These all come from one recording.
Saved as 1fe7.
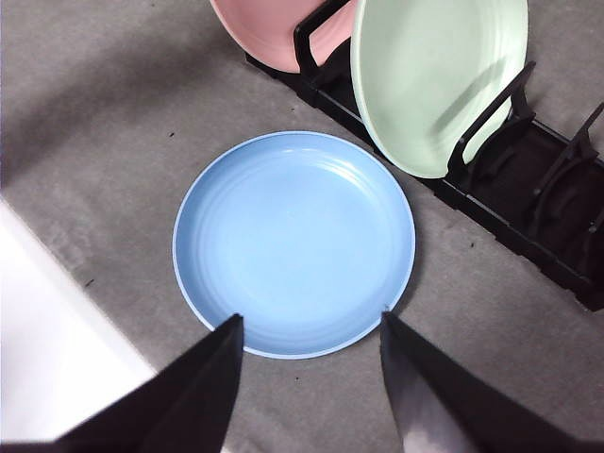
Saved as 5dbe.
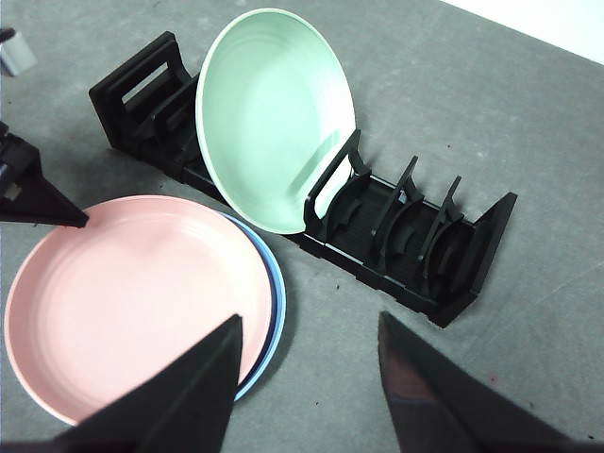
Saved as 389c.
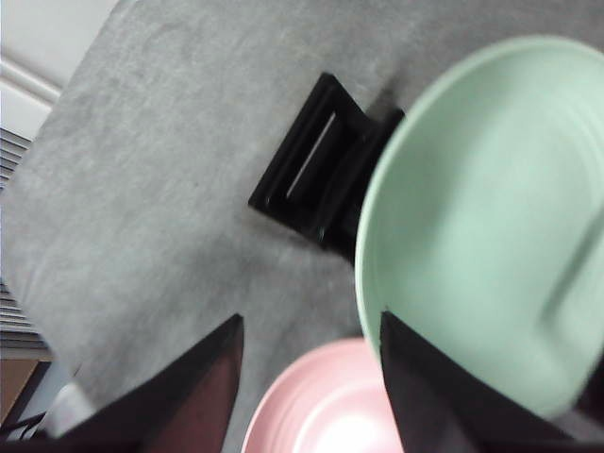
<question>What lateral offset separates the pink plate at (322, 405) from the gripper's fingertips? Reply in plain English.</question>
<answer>It's 0.9 cm to the right.</answer>
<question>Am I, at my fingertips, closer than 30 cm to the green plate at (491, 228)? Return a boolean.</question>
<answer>true</answer>
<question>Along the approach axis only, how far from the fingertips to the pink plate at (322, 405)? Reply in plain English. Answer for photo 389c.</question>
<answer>The pink plate at (322, 405): 15.3 cm.</answer>
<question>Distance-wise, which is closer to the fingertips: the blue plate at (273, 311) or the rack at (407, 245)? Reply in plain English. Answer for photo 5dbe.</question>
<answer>My pick is the blue plate.</answer>
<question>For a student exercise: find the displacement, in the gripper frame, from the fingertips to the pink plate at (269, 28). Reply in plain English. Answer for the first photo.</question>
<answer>You'd move 3.8 cm to the left, 9.9 cm up and 34.0 cm forward.</answer>
